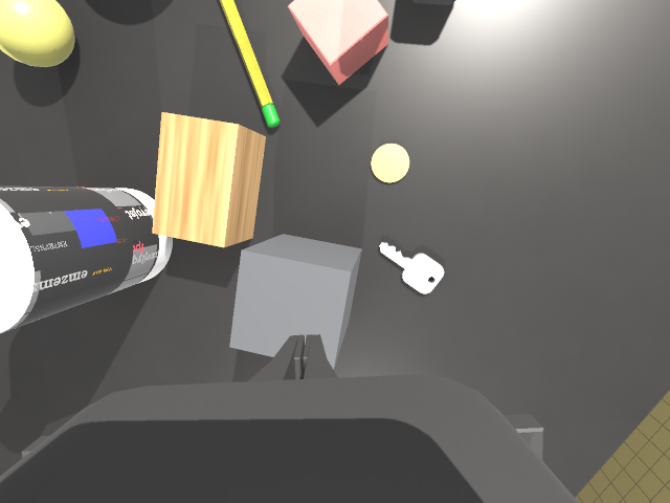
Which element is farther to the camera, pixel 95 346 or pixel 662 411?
pixel 662 411

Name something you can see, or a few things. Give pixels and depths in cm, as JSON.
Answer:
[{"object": "pencil", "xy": [250, 62], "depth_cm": 21.4}, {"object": "block", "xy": [293, 293], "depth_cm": 16.9}, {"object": "key", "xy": [416, 268], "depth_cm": 22.3}, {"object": "ball", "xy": [36, 31], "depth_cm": 20.3}, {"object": "cube", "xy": [342, 31], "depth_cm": 17.8}, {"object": "coin", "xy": [389, 162], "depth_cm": 21.7}]

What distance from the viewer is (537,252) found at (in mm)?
215

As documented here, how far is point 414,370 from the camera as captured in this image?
23.7 cm

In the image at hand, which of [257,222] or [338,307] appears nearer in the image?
[338,307]

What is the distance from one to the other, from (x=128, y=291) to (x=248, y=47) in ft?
0.59

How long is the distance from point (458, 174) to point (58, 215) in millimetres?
206

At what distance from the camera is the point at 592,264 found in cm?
21.2

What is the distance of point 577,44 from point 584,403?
207 millimetres

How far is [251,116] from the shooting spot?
226mm

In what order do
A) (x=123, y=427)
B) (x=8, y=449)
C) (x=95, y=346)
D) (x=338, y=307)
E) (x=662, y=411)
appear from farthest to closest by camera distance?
1. (x=662, y=411)
2. (x=8, y=449)
3. (x=95, y=346)
4. (x=338, y=307)
5. (x=123, y=427)

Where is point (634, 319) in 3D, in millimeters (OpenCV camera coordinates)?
(174, 39, 213)

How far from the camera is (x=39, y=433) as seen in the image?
29.0 cm

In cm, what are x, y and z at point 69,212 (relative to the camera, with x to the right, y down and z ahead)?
(-12.7, -1.9, 17.5)

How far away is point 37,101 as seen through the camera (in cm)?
24.5

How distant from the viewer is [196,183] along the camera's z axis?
0.636 feet

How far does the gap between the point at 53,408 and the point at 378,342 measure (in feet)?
0.85

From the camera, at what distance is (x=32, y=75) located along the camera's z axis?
0.24 meters
